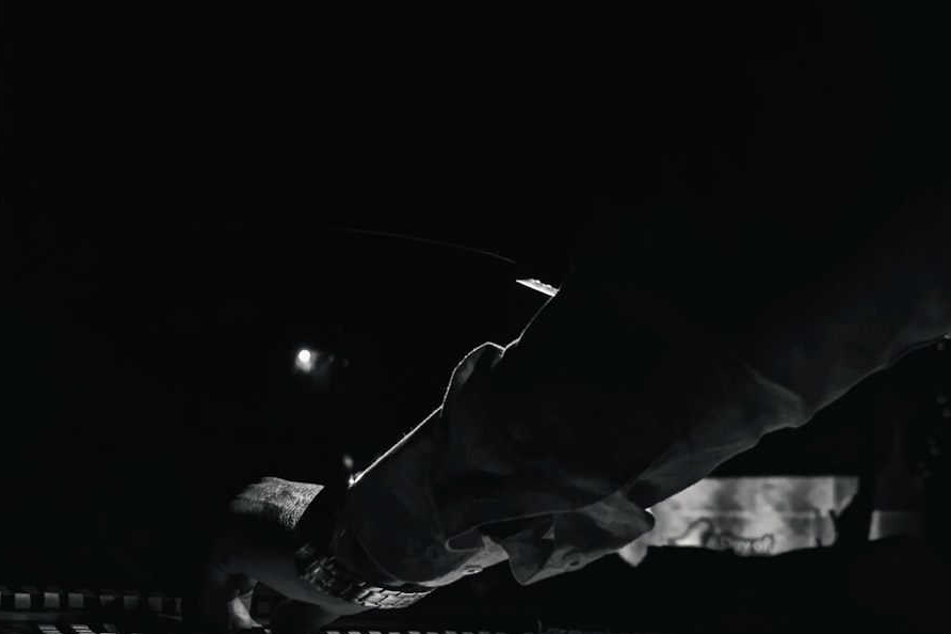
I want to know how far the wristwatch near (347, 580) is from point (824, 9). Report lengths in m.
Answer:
0.50 metres
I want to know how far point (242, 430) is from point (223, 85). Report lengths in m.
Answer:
0.34 metres
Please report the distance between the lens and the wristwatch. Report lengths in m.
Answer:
1.14 metres
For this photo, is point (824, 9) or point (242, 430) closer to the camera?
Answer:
Point (824, 9)
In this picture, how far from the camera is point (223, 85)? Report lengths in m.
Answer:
1.64 metres
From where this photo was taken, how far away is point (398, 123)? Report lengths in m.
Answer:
1.75 metres
